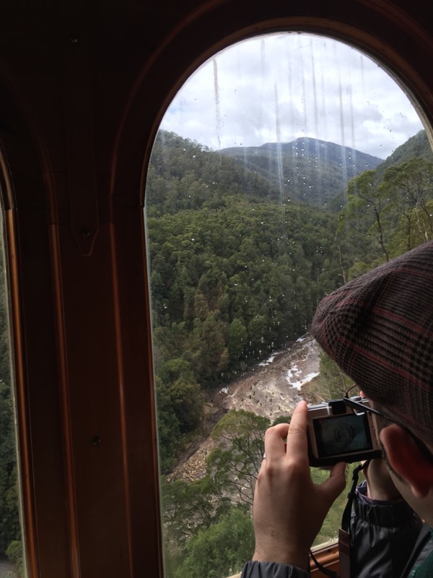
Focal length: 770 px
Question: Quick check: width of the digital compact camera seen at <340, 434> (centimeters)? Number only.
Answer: 9.0

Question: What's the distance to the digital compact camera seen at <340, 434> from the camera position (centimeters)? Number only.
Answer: 97.3

